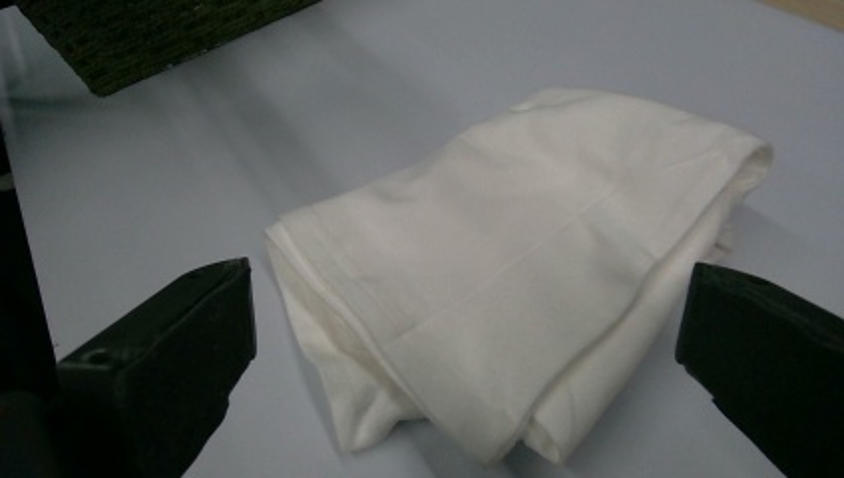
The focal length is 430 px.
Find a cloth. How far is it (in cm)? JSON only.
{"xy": [484, 275], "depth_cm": 18.6}
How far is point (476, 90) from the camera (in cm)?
29.4
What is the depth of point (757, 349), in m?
0.070
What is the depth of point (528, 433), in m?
0.151
